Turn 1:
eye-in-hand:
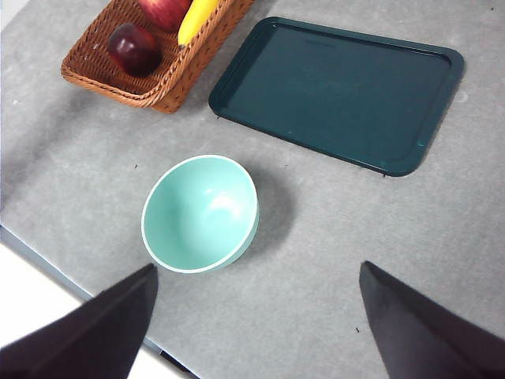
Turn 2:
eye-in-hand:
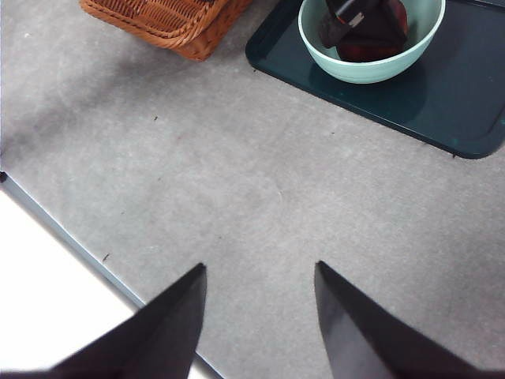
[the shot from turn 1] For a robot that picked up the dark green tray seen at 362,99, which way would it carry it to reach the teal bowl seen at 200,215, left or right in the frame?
Left

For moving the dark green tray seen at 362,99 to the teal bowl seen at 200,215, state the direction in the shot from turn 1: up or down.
Down

